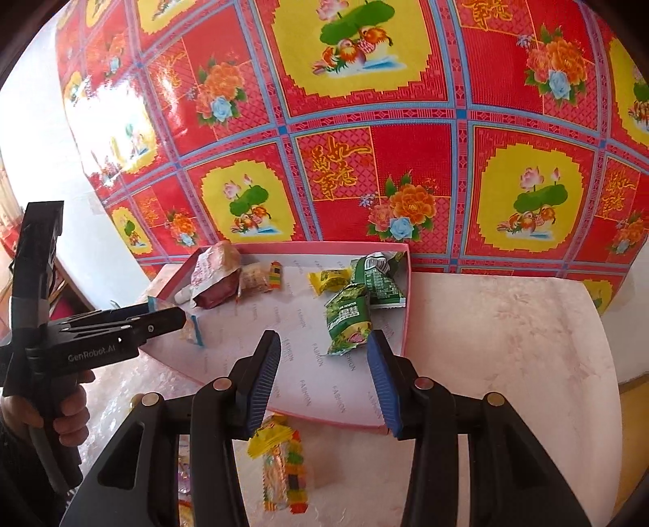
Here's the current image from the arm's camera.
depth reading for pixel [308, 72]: 147 mm
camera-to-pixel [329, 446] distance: 138 mm
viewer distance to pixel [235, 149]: 212 mm
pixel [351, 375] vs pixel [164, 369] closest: Pixel [351, 375]
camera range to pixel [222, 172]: 234 mm
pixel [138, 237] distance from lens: 359 mm
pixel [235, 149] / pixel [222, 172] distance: 34 mm
